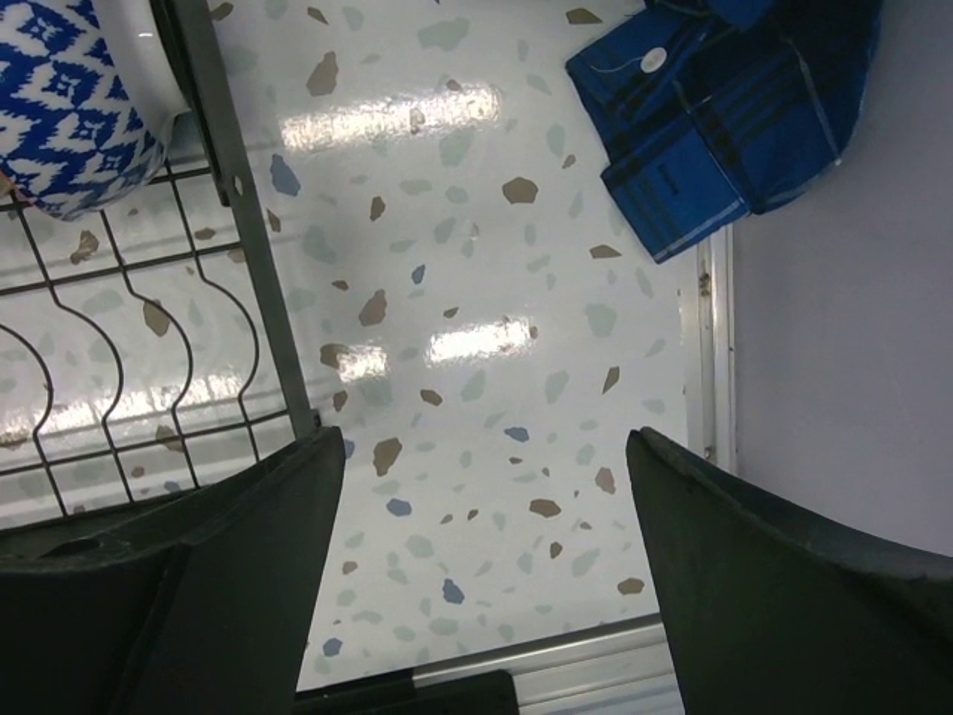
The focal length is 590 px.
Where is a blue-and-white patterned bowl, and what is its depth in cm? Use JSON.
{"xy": [78, 148], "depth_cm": 19.5}
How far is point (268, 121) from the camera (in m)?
0.29
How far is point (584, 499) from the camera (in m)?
0.38
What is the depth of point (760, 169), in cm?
28.4
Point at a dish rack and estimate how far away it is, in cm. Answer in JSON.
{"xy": [186, 408], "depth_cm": 32.9}
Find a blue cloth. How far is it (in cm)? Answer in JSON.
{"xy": [719, 103], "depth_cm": 27.5}
